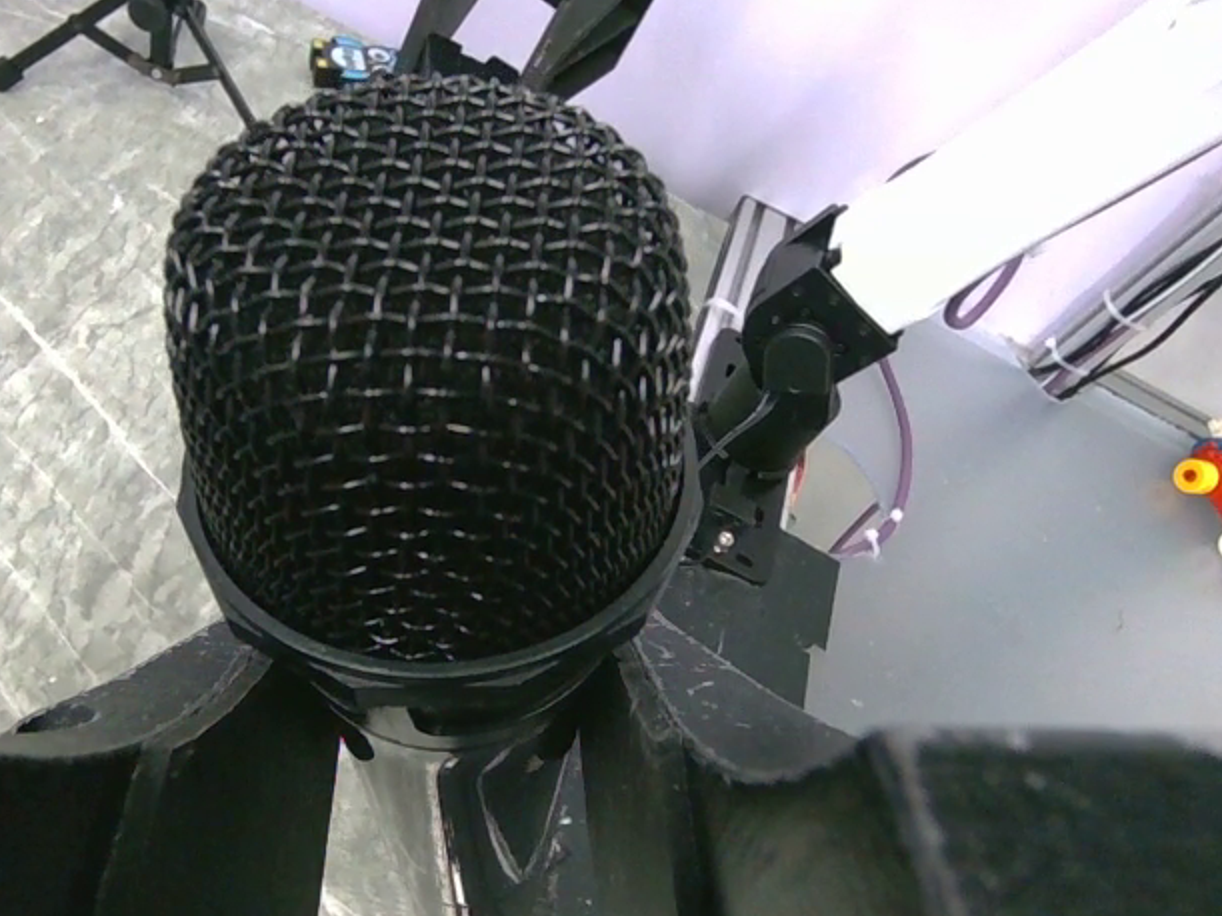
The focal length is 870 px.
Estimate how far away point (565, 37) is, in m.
0.29
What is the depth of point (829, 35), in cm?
63.4
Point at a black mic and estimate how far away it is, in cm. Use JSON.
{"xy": [427, 273], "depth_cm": 6.4}
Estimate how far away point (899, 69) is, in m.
0.64
